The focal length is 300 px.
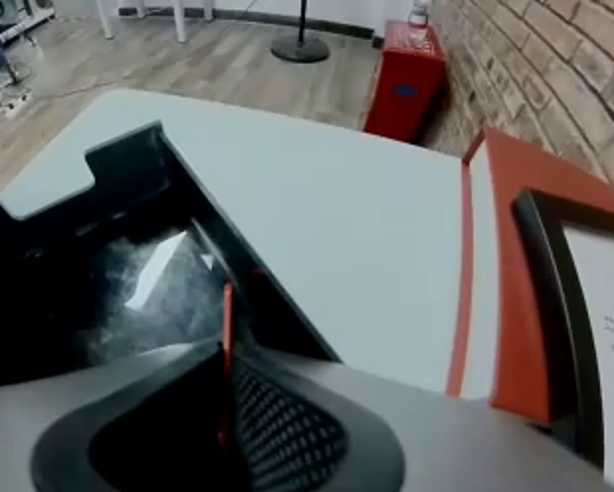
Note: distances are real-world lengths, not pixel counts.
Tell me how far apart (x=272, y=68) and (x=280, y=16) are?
84.8 cm

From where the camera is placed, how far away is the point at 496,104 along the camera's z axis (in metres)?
0.682

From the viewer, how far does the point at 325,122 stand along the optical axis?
1483 millimetres

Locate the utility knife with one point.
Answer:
[226, 302]

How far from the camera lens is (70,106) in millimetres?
1282

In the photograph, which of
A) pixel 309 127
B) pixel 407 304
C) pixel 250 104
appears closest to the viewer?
pixel 407 304

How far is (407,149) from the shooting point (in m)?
0.217

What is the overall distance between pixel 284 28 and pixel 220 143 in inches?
101.41

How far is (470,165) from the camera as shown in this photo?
0.206 meters

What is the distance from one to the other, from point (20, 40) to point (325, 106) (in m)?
3.337

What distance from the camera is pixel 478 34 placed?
0.783 metres

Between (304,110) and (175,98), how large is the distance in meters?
1.437

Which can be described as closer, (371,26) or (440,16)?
(440,16)

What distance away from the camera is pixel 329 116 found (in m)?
1.521

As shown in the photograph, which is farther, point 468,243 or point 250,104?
point 250,104

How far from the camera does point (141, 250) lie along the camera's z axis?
0.478 ft

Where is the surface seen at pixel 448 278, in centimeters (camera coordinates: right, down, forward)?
(7.9, 1.9, 16.7)

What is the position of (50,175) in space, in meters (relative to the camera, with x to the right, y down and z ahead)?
(-0.180, -0.046, 0.157)
